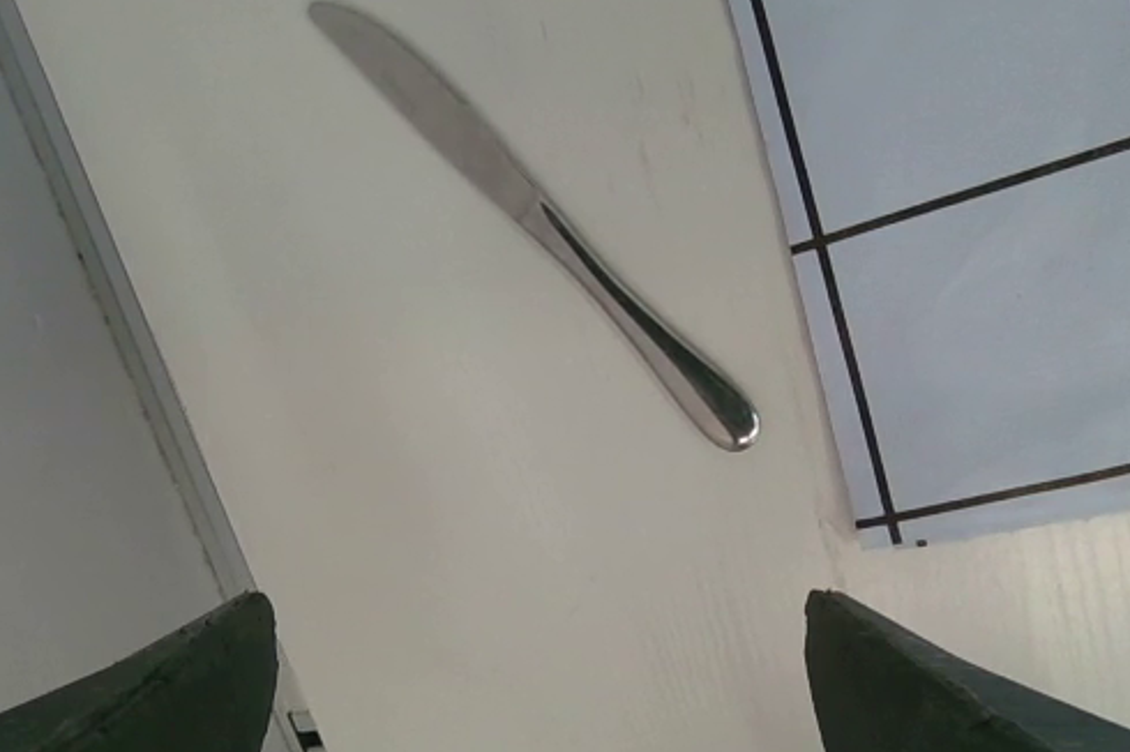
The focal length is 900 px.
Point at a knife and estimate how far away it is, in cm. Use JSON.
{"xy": [533, 213], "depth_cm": 27.3}
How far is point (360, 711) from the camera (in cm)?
36.4
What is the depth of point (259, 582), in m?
0.359
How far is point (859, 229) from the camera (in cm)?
24.5
